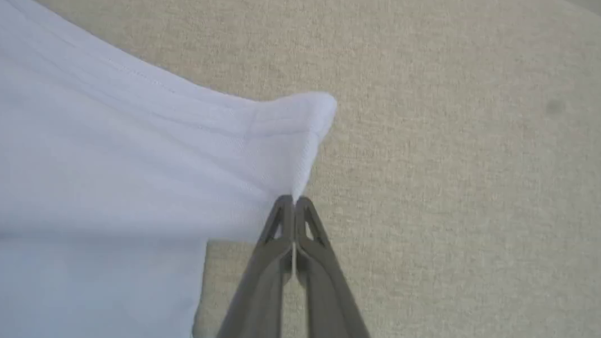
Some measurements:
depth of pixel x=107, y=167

16.2 centimeters

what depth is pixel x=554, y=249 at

19.7 centimeters

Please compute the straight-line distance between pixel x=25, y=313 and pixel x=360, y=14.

30.8 centimeters

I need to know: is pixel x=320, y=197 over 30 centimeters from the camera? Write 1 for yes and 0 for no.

0

